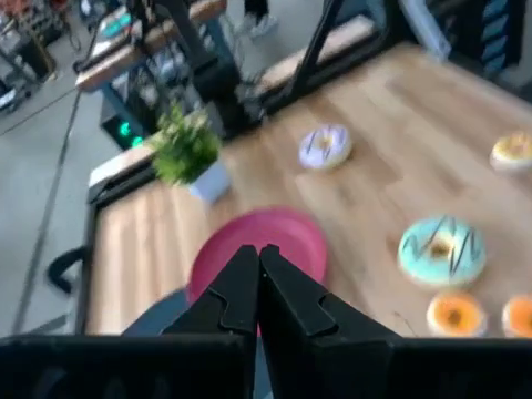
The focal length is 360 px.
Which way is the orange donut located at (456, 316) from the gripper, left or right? right
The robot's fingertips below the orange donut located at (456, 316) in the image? no
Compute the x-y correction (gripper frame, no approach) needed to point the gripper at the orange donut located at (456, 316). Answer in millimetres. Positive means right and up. [214, -170]
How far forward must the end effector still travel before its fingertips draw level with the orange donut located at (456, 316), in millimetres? 197
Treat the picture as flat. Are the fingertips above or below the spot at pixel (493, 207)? below
